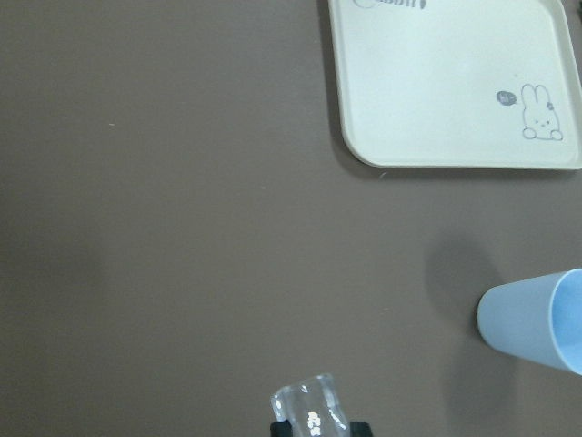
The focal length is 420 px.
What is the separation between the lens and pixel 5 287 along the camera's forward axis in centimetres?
25.9

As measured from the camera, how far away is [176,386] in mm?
283

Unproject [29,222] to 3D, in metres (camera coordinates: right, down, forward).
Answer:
(-0.167, 0.001, 0.270)

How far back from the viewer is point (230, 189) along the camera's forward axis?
320 millimetres

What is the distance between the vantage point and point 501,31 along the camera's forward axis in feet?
1.506

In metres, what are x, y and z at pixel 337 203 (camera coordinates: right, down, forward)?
(0.038, -0.015, 0.351)

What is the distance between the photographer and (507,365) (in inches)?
15.04

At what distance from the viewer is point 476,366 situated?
37.0 centimetres

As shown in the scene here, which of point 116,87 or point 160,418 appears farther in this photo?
point 116,87

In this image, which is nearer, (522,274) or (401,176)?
(401,176)

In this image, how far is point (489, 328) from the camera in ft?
1.195

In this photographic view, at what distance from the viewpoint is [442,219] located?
1.266 feet

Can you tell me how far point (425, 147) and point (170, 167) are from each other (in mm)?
230

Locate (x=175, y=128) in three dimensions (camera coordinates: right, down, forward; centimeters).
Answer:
(-8.6, -6.9, 31.5)

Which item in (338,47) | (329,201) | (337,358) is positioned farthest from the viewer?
(338,47)

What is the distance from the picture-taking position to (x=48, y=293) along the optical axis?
0.266m

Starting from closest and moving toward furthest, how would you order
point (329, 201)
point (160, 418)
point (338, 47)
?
point (160, 418)
point (329, 201)
point (338, 47)

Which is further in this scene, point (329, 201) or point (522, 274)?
point (522, 274)

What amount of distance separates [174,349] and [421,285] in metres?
0.209

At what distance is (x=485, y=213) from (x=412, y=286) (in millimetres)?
112

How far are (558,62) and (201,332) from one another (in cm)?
49.0

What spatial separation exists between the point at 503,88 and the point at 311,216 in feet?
0.877

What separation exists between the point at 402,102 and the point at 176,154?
21.3 centimetres
